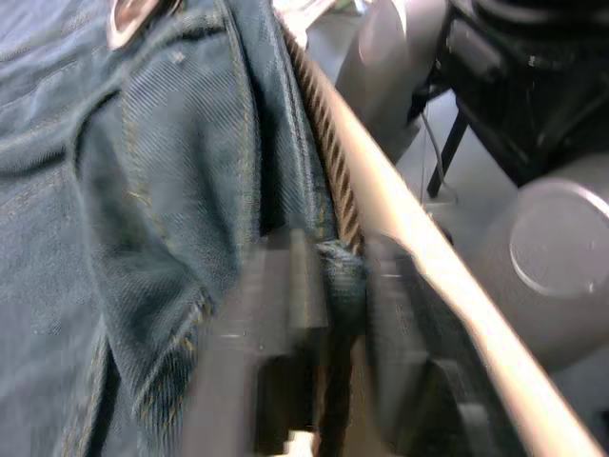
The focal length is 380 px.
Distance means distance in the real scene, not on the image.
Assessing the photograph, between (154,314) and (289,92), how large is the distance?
0.07 metres

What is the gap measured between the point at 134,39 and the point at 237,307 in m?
0.18

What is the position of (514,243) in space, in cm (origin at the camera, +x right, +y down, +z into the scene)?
(14.4, 1.1, 25.6)

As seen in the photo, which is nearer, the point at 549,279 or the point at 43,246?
the point at 43,246

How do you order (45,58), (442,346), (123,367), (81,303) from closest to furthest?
(442,346), (123,367), (81,303), (45,58)

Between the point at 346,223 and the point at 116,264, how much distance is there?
73 mm

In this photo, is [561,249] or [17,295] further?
[561,249]

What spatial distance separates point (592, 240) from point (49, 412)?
0.27 m

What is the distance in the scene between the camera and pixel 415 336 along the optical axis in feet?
0.20

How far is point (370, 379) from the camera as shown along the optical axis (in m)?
0.07

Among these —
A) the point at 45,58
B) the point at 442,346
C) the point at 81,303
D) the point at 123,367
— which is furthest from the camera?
the point at 45,58

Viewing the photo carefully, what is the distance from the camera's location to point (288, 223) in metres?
0.10

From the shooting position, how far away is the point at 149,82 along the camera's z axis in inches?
5.08

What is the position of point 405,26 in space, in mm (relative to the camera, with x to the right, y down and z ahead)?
(89, -177, 327)

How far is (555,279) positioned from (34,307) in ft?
0.90

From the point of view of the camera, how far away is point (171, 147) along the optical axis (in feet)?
0.38

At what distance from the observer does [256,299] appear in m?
0.07

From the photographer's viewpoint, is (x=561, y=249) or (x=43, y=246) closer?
(x=43, y=246)

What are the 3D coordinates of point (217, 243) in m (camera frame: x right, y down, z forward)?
(-0.024, 0.005, 0.104)

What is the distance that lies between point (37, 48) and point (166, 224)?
0.20 metres

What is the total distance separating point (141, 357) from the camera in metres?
0.10

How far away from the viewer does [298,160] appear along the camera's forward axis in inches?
3.83

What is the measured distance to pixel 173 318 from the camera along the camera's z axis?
0.339 feet
